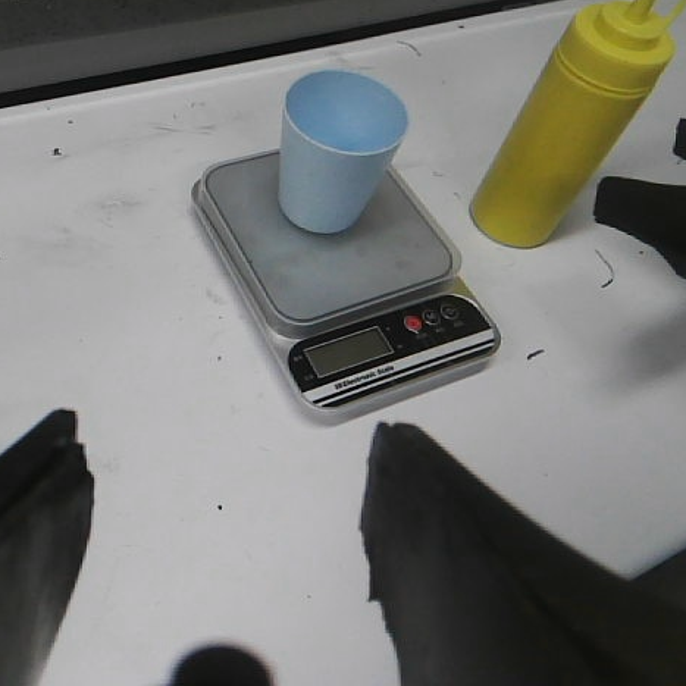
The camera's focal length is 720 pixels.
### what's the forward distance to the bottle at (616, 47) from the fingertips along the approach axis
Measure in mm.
~350 mm

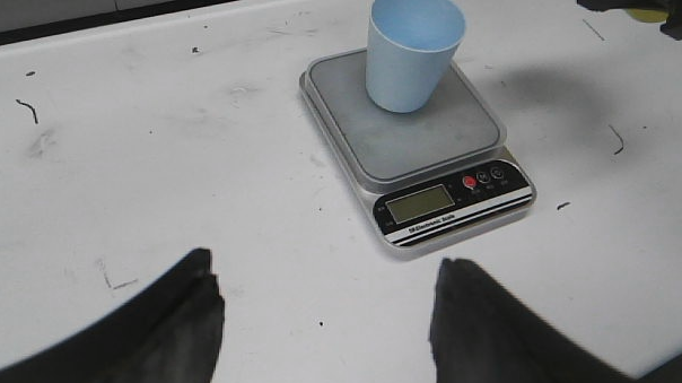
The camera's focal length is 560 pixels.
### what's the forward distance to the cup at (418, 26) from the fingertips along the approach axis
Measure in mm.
~371 mm

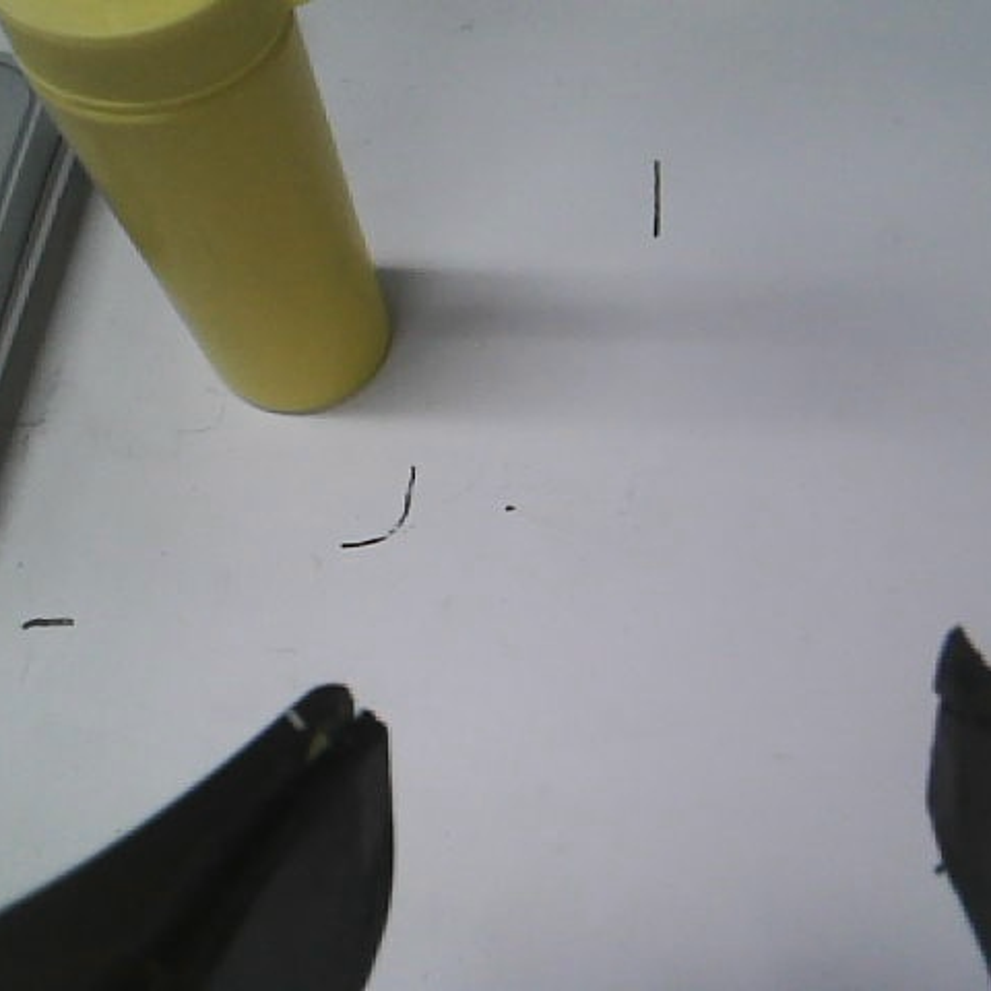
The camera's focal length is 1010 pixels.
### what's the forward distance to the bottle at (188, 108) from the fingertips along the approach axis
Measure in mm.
~151 mm

